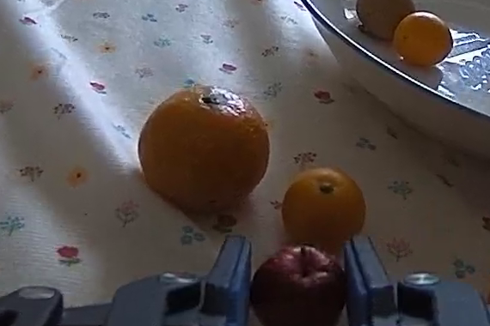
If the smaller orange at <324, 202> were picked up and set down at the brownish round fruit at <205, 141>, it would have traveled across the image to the left.
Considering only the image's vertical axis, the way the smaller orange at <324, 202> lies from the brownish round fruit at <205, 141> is down.
